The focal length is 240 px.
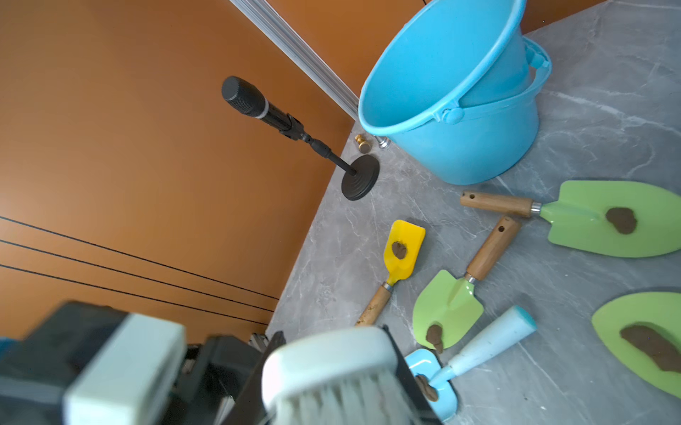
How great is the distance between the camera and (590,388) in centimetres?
21.0

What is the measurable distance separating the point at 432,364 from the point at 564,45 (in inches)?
18.18

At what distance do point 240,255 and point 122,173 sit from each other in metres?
0.30

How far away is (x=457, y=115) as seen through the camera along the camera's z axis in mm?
229

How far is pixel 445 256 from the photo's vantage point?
35.5 centimetres

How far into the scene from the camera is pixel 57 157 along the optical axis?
1.456 feet

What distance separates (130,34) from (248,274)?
56.0cm

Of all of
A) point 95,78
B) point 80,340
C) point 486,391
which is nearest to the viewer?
point 80,340

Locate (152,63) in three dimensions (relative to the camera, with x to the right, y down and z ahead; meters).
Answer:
(-0.386, -0.287, 0.508)

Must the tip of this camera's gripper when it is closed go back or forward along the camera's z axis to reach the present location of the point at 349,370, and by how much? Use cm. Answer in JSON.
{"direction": "back", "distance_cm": 3.3}

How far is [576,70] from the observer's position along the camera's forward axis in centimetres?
32.6

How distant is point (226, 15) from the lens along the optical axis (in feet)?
1.90

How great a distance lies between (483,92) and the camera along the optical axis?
23.4cm

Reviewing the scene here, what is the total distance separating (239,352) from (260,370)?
0.10 metres

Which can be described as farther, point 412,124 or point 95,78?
point 95,78

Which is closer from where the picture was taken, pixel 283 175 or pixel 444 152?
pixel 444 152

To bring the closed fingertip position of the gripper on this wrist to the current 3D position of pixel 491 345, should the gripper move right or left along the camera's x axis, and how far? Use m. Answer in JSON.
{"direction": "right", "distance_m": 0.167}

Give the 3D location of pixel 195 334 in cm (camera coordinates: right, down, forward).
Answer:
(-34.7, 30.0, 60.1)

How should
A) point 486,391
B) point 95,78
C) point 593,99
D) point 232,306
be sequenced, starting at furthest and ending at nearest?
1. point 232,306
2. point 95,78
3. point 593,99
4. point 486,391

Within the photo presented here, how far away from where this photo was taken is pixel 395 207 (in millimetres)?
468

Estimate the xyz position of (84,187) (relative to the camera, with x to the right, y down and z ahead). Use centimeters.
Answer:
(-48.9, -3.6, 46.8)

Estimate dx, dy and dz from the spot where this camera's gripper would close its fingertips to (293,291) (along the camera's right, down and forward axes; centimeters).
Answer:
(-10.2, 15.0, 51.7)

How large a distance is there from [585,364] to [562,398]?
3.7 centimetres

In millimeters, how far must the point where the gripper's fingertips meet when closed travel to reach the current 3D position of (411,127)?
228

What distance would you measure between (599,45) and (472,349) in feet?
1.33

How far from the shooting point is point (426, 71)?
1.276 ft
